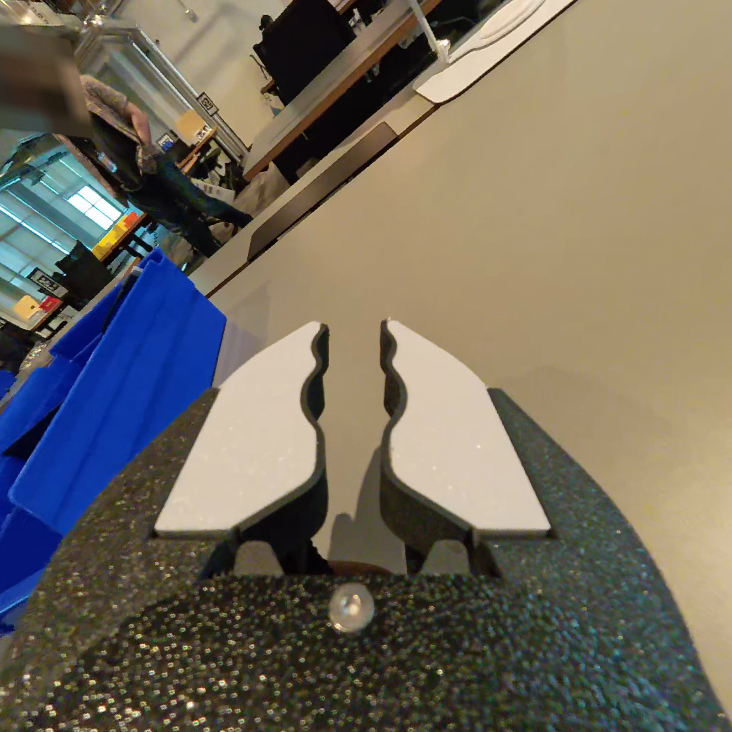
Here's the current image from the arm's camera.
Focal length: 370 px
the standing person at <144, 166> camera depth ... 2202 millimetres.
the white mat at <536, 19> distance from viewpoint ... 373 millimetres.
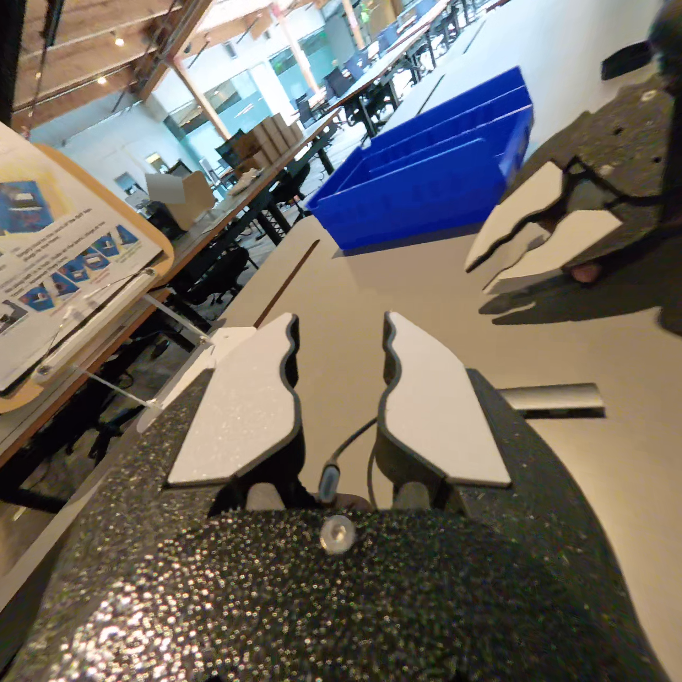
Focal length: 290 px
the spot at pixel <146, 322> camera depth ... 1518 millimetres.
the spot at pixel <187, 418> distance from viewpoint ... 75 millimetres.
